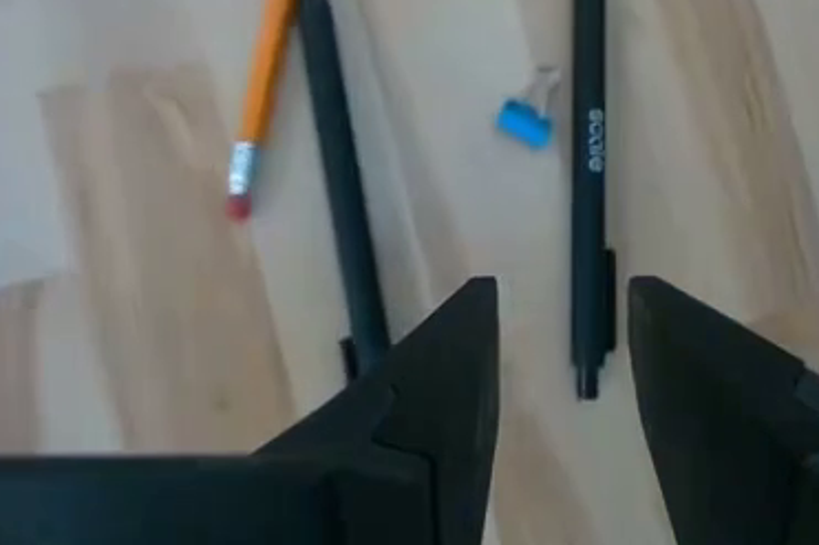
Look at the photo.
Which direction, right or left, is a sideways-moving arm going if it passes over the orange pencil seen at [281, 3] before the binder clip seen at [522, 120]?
Right
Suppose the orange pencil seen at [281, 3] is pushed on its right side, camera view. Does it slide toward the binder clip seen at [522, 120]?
No
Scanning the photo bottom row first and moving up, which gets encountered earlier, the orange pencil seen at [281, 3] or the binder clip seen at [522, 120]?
The binder clip
